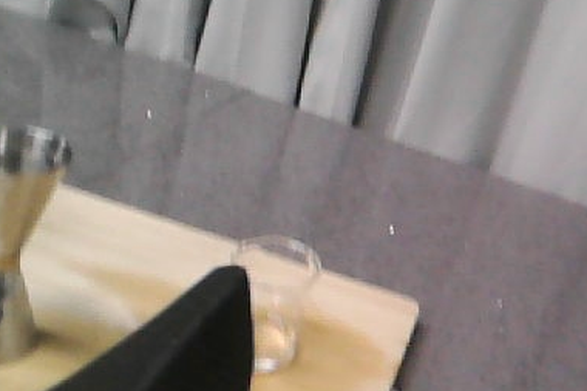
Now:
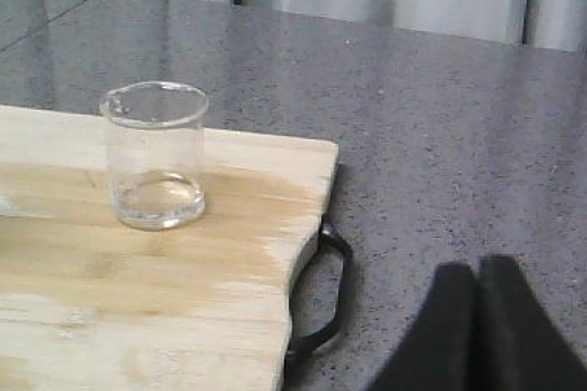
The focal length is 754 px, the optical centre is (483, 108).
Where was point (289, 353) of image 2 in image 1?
out of view
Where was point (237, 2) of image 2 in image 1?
[355, 123]
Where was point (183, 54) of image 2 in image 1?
[299, 175]
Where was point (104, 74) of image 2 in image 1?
[230, 187]
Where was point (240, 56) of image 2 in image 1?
[348, 184]
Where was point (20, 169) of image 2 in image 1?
[150, 283]
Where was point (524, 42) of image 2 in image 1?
out of view
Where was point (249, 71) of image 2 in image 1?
[353, 202]
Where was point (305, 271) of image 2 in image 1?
out of view
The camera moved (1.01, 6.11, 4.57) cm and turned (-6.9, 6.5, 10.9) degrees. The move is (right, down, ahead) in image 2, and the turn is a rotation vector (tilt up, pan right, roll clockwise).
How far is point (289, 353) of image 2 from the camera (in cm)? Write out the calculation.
Same point in image 1: out of view, so can't triangulate
Depth ≈ 31.6 cm
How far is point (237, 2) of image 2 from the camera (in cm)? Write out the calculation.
Same point in image 1: (355, 123)
Lens distortion: small
With the camera's turn undone = (355, 123) rotated by (6.9, -6.5, -10.9) degrees = (261, 65)
Disparity in y = 65 - 2 = 63 px
Pixels from centre = 65 - 108 = -43 px
Depth = (focal length · move down - pixels from centre · move ahead) / disparity = (754 · 6.11 - (-43) · 4.57) / 63 = (4606.94 - (-196.51)) / 63 = 4803.45 / 63 = 76.2 cm
